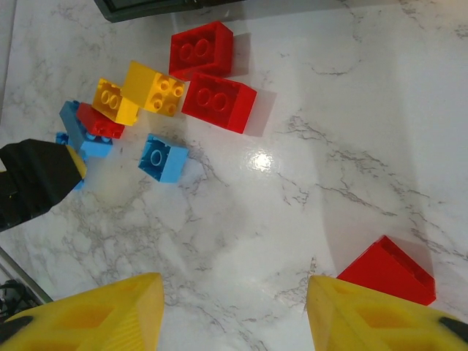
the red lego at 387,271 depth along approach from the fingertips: 3.1 cm.
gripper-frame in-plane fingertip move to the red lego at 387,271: 6.9 cm to the right and 2.1 cm down.
